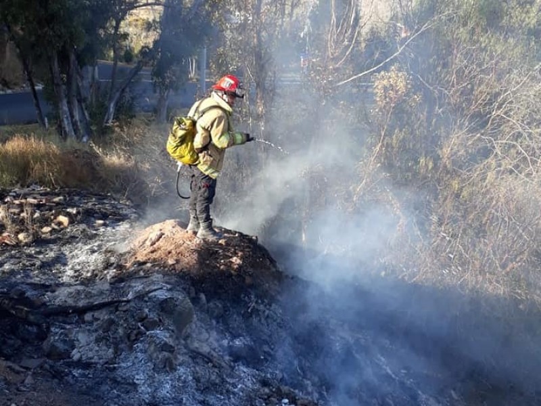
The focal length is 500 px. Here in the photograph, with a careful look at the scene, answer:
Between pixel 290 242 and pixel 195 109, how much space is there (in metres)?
3.56

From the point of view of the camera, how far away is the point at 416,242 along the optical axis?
7.67 meters

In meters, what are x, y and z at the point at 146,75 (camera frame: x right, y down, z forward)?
(-5.30, -5.45, 21.47)

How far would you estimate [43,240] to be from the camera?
5.46m

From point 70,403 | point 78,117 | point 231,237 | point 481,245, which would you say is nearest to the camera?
point 70,403

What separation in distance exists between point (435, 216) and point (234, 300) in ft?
14.7

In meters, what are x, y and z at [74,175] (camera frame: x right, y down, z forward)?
(-2.91, -0.41, 7.44)

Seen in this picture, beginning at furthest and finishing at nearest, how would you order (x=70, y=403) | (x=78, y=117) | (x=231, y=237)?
(x=78, y=117) > (x=231, y=237) > (x=70, y=403)

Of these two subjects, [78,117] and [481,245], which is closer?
[481,245]

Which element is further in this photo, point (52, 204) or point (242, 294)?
point (52, 204)

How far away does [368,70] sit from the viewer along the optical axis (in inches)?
333

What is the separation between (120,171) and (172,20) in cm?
450

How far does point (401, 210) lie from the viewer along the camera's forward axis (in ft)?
26.4

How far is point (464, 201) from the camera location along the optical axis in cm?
796

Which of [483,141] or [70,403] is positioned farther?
[483,141]

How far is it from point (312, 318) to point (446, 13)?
572cm

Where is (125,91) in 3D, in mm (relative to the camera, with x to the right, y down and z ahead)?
(-3294, -2526, 11406)

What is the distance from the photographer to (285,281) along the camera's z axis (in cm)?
566

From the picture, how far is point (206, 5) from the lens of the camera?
10367 mm

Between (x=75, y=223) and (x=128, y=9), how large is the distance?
5.57 meters

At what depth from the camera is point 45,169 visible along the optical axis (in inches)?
281

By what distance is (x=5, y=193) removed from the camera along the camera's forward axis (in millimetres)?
6531

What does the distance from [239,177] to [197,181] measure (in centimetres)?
310
